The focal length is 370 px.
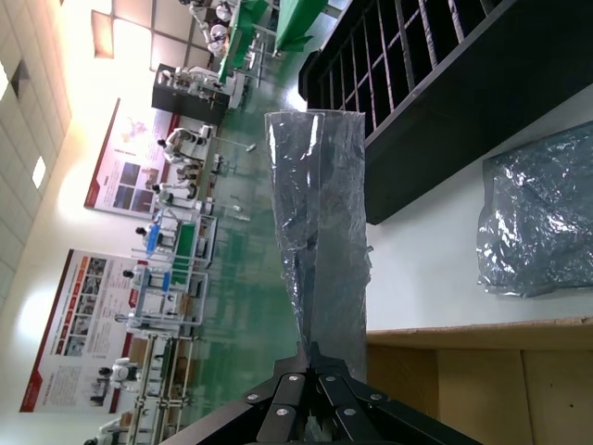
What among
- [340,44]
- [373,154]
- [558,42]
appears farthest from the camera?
[340,44]

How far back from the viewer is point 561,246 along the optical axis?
1.074 ft

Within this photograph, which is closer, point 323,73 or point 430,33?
point 430,33

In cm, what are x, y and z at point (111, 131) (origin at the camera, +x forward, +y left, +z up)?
(675.8, 341.1, 167.4)

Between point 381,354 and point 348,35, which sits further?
point 348,35

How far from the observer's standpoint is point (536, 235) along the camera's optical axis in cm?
34.7

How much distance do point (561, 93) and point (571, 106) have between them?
0.019 metres

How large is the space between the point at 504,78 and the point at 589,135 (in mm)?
92

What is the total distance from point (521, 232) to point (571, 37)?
175 mm

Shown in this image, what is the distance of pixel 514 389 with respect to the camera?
354 millimetres

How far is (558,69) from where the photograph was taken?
32.9cm

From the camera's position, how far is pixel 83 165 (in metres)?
6.490

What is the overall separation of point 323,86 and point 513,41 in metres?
0.414

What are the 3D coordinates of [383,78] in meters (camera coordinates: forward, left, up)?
(0.525, -0.129, 0.206)

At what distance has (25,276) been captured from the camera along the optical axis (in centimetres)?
559.1

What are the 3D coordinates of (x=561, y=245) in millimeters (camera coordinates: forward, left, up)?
(328, -244, -22)

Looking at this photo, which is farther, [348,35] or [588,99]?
[348,35]

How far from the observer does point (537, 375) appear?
33.8cm

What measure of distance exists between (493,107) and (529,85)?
3.5 cm

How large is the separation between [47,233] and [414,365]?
22.694 ft

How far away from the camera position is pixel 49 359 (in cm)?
536.7

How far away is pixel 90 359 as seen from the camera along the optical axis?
18.116ft

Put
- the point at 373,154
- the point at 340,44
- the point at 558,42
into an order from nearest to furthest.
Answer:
the point at 558,42
the point at 373,154
the point at 340,44
